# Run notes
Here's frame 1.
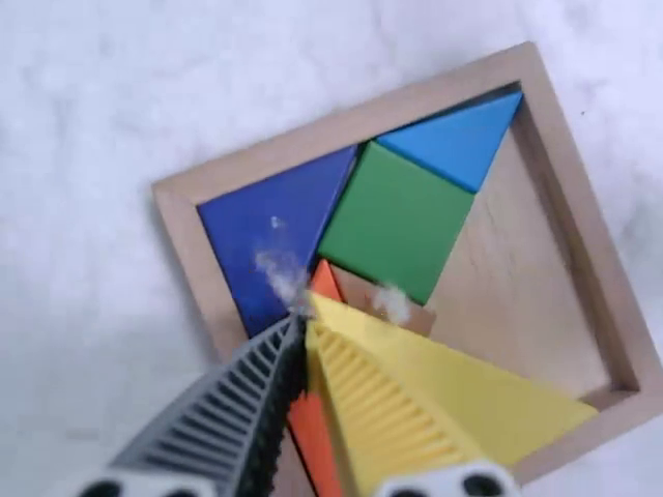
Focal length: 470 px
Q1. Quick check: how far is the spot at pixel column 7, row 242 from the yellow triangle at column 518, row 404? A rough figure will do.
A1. A straight line from the spot at pixel column 7, row 242 to the yellow triangle at column 518, row 404 would be 150 mm long.

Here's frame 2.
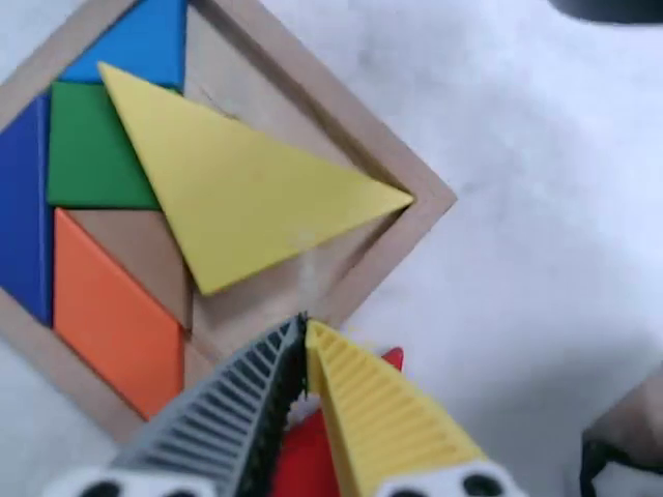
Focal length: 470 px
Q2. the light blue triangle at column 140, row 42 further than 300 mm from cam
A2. No

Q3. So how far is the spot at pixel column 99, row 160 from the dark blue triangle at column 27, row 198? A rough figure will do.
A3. The distance of the spot at pixel column 99, row 160 from the dark blue triangle at column 27, row 198 is about 23 mm.

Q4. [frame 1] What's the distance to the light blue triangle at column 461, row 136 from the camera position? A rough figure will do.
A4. In camera coordinates, the light blue triangle at column 461, row 136 has a depth of 136 mm.

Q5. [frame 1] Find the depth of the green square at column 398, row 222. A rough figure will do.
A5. The range from the camera to the green square at column 398, row 222 is 132 mm.

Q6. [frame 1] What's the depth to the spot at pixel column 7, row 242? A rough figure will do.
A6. The spot at pixel column 7, row 242 is at a depth of 130 mm.

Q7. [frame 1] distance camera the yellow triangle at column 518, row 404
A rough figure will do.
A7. As far as I can tell, the yellow triangle at column 518, row 404 is 134 mm from the camera.

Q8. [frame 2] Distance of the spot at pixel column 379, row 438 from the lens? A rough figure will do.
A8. The spot at pixel column 379, row 438 lies at roughly 86 mm from the camera.

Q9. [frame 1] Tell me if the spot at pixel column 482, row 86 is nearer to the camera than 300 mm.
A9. Yes

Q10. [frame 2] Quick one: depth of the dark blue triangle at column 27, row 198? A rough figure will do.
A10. The dark blue triangle at column 27, row 198 lies at roughly 135 mm from the camera.

